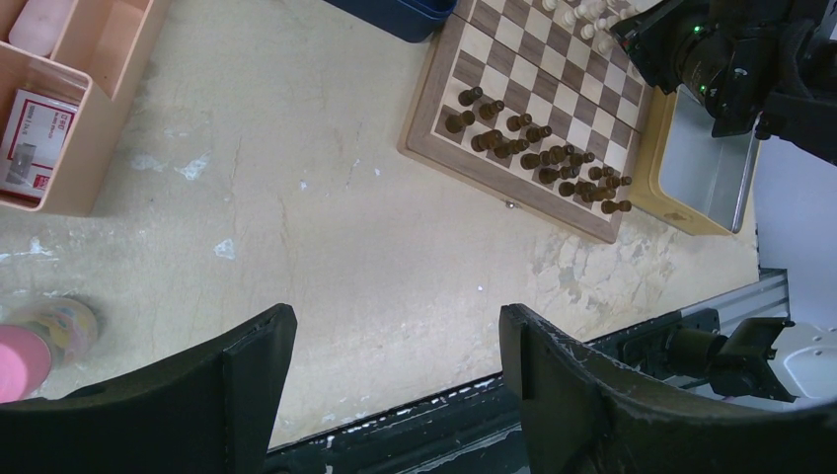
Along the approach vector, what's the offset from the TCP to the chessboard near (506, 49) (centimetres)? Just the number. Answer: 36.0
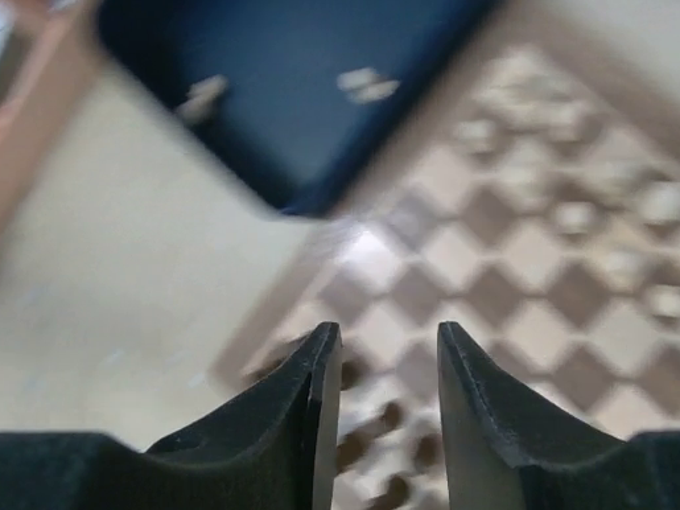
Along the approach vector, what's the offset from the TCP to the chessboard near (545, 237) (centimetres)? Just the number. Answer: 11.8
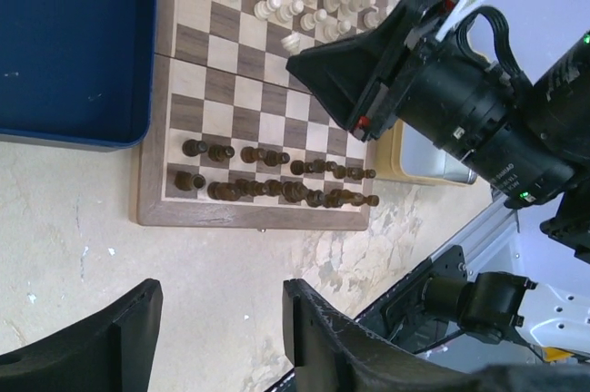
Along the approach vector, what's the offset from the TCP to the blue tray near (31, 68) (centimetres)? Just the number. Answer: 20.4
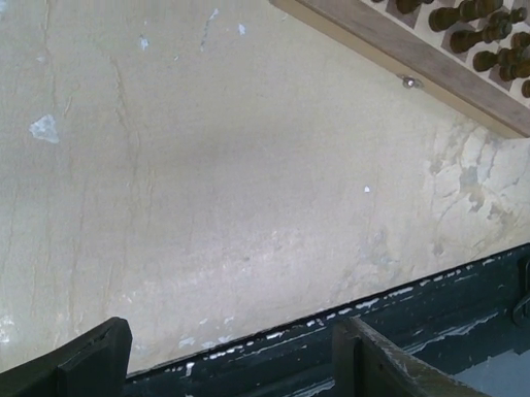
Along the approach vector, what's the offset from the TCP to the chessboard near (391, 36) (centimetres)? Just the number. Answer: 27.0
